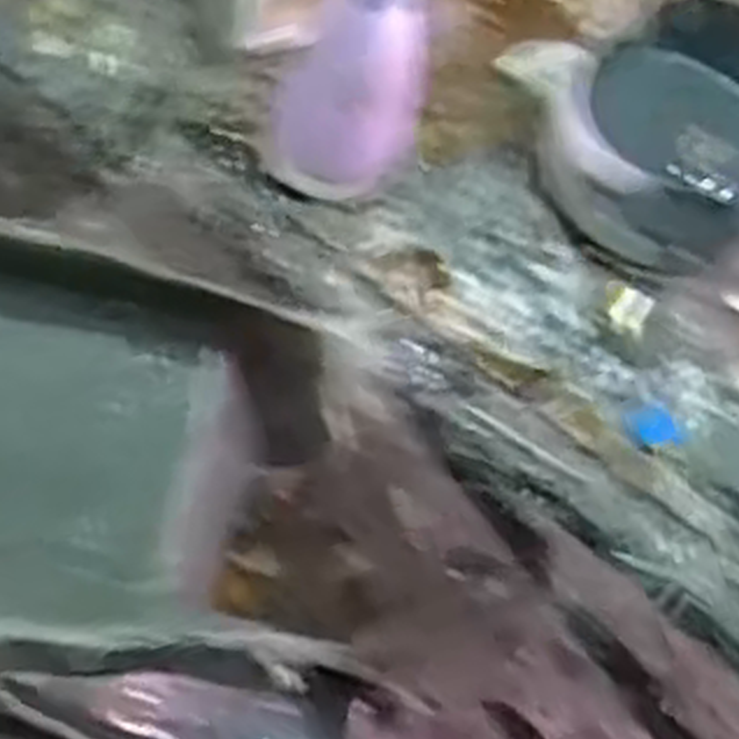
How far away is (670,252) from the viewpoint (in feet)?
2.63

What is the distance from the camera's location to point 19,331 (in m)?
0.60

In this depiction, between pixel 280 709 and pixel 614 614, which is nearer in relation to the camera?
pixel 614 614

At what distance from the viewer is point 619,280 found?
83.9 centimetres

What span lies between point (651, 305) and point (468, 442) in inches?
5.95

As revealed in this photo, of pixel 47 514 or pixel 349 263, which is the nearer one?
pixel 47 514

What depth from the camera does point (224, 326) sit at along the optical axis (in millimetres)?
598

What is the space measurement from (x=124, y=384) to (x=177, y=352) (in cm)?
3.0

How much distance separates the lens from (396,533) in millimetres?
1541

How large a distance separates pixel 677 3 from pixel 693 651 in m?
0.40

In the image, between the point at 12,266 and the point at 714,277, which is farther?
the point at 714,277

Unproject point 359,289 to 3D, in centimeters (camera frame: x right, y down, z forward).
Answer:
(-0.7, -5.1, 81.6)

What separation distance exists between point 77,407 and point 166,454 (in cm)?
4.9

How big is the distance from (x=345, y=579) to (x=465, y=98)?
72.2cm

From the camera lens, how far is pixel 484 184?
34.27 inches

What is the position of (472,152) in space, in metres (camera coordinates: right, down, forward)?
(0.068, -0.147, 0.882)

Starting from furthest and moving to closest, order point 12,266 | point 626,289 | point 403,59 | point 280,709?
1. point 280,709
2. point 626,289
3. point 403,59
4. point 12,266

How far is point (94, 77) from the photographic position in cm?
84.1

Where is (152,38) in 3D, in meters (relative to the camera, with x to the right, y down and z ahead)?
(-0.156, -0.238, 0.909)

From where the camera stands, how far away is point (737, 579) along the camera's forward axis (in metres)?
0.78

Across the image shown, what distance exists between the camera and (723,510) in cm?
79.0

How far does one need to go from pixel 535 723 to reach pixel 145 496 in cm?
102.5

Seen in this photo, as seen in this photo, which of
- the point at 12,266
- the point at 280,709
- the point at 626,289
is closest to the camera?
the point at 12,266
